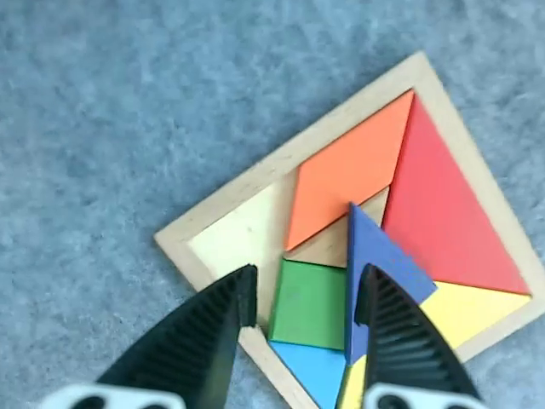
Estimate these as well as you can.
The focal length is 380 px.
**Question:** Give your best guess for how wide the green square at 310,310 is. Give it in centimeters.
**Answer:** The green square at 310,310: about 2.8 centimeters.

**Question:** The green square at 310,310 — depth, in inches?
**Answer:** 6.0 inches from the camera.

